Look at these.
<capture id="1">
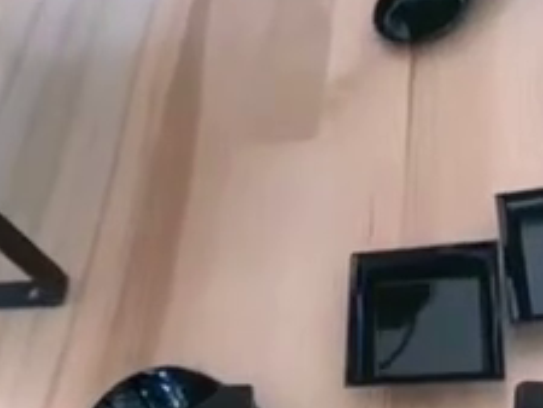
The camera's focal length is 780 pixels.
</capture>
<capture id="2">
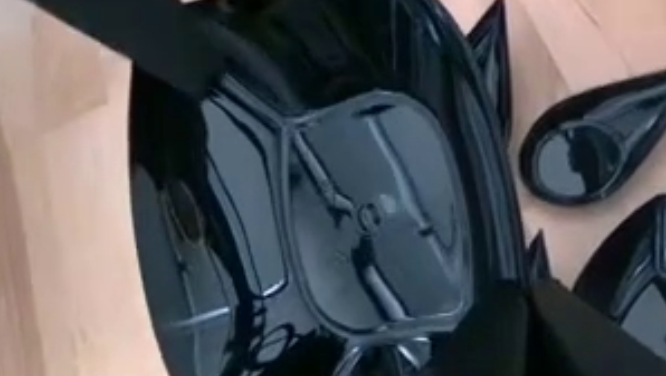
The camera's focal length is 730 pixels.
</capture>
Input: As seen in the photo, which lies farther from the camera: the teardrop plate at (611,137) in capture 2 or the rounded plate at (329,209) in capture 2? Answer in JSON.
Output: {"value": "teardrop plate"}
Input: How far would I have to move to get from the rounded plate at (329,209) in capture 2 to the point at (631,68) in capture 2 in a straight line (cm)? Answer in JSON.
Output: {"value_cm": 25}
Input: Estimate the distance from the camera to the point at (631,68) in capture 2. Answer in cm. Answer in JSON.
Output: {"value_cm": 33}
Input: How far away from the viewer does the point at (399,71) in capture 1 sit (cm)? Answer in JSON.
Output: {"value_cm": 41}
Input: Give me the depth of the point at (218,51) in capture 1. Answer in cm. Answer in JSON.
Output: {"value_cm": 47}
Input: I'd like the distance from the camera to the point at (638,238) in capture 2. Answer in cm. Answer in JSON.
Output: {"value_cm": 28}
